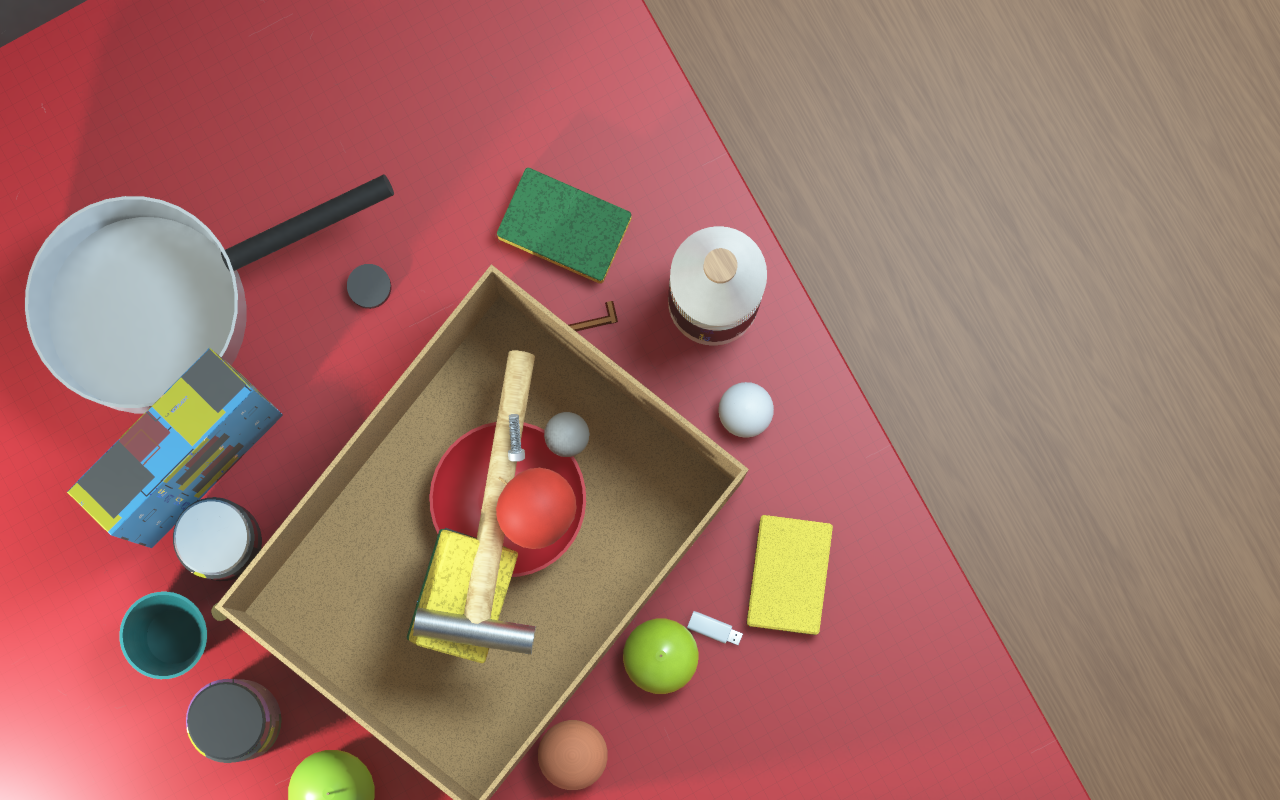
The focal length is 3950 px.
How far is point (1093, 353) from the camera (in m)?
4.57
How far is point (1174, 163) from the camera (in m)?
4.58
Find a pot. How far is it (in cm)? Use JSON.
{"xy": [150, 292], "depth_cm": 381.4}
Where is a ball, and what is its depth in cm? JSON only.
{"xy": [572, 755], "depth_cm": 371.8}
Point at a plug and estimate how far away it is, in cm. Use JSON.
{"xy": [713, 628], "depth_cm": 378.5}
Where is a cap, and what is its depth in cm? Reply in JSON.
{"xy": [369, 286], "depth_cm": 380.2}
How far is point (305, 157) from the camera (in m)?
3.83
